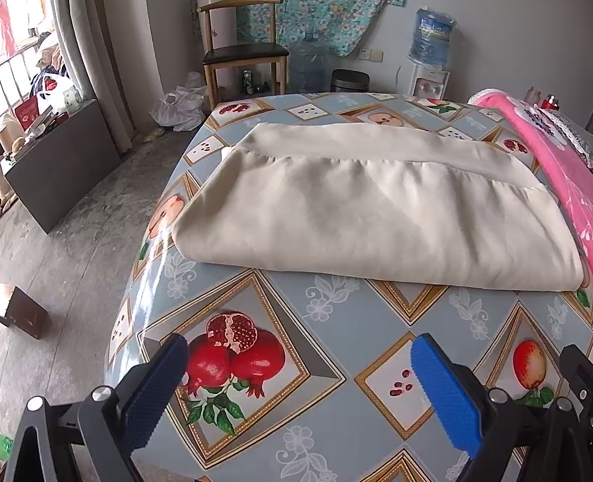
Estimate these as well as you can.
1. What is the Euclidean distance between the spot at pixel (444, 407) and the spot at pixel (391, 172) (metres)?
Around 0.268 metres.
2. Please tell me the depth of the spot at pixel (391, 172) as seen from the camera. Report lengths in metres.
Close to 0.296 metres.
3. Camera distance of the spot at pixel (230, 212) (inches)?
About 10.9 inches from the camera.
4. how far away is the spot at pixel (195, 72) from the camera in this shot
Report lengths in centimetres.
I'd estimate 143.6 centimetres.
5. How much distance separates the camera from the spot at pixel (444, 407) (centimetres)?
I'd estimate 7.2 centimetres.
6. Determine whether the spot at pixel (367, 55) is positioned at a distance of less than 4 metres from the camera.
yes
